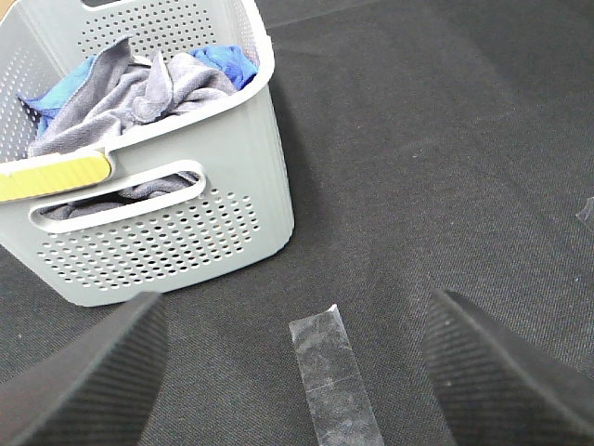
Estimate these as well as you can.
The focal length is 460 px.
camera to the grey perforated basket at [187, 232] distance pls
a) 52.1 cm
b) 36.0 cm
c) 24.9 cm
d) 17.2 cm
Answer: b)
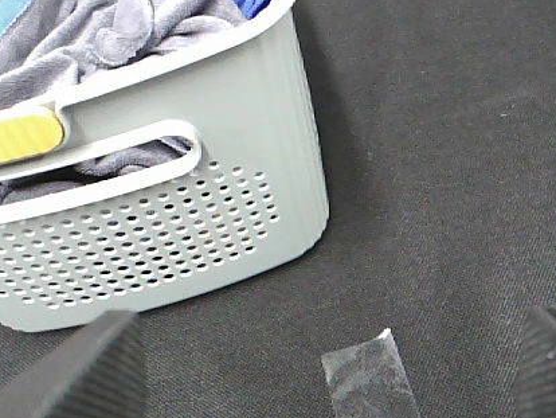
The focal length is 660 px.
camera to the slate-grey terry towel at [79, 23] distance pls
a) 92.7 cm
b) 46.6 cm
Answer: b)
